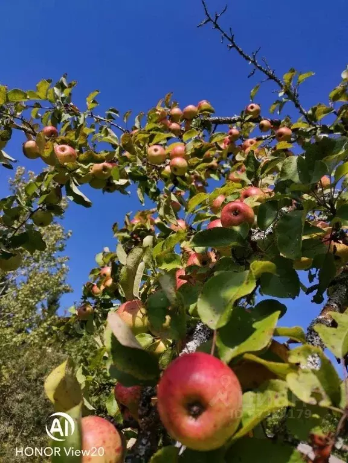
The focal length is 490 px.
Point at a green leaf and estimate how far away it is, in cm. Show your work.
Location: (244, 334)
Opposite edges: (218, 348), (280, 313)
Span in the image = sqrt((280 - 218)^2 + (348 - 313)^2) = 71 px
True span: about 5.8 cm
Distance from the camera = focal length * true span / span in the image = 490 * 5.8 / 71 = 40.0 cm
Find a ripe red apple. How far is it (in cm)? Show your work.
Location: (199, 401)
Opposite edges: (190, 354), (209, 450)
Span in the image = sqrt((209 - 190)^2 + (450 - 354)^2) = 98 px
True span: about 7.3 cm
Distance from the camera = focal length * true span / span in the image = 490 * 7.3 / 98 = 36.5 cm
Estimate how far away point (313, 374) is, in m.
0.369
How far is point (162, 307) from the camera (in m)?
0.459
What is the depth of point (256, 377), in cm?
40.6
